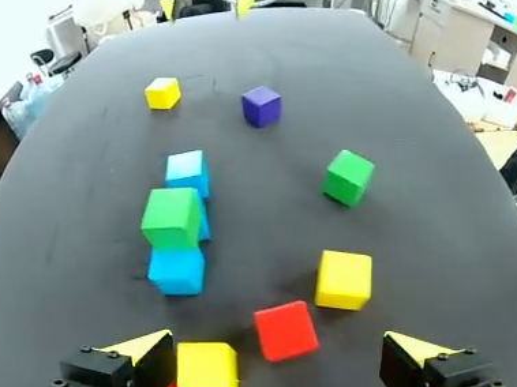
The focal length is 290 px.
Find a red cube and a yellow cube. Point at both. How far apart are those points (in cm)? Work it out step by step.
Red cube: at (287, 331), depth ~ 15.9 cm
Yellow cube: at (206, 368), depth ~ 14.5 cm
Gap across the image ~ 4.9 cm
Depth gap = 15.9 - 14.5 = 1.4 cm
Total distance = sqrt(gap across the image**2 + depth gap**2) = sqrt(4.9**2 + 1.4**2) = 5.1 cm
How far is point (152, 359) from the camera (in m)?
0.082
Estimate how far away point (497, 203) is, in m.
0.243
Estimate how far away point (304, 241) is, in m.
0.222
